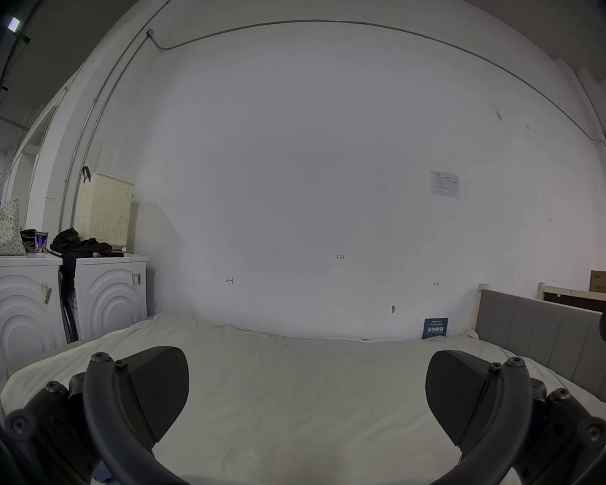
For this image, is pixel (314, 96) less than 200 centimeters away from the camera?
yes
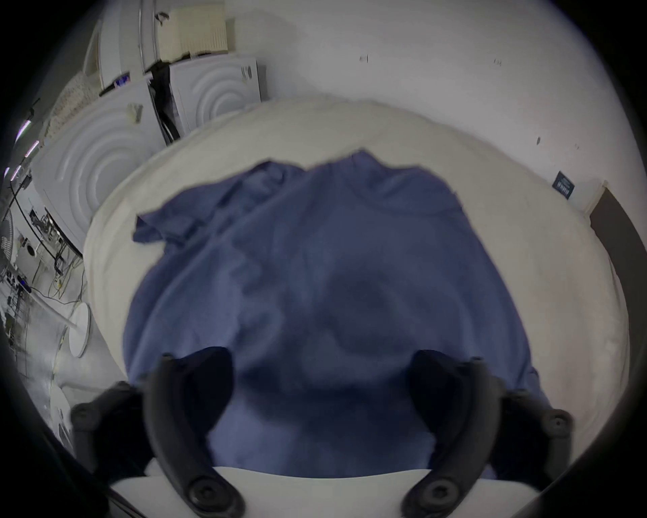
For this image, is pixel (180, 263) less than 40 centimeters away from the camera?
yes
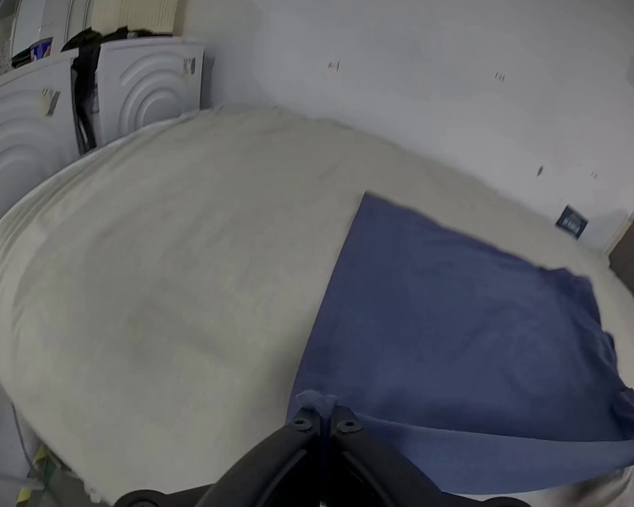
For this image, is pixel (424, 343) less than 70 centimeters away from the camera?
yes
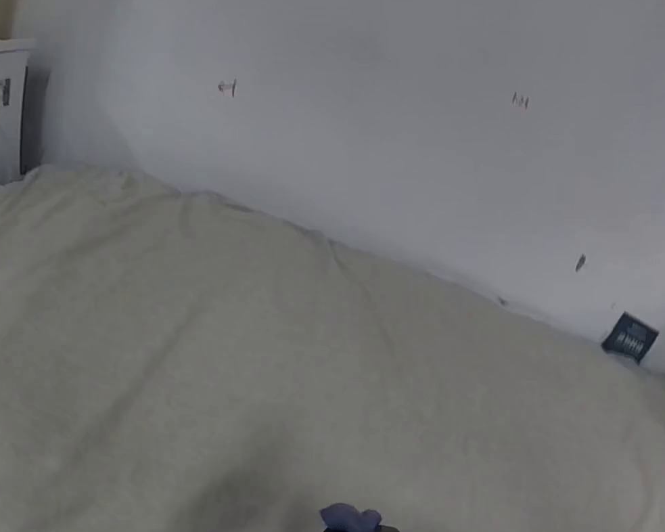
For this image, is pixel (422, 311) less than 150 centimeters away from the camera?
yes
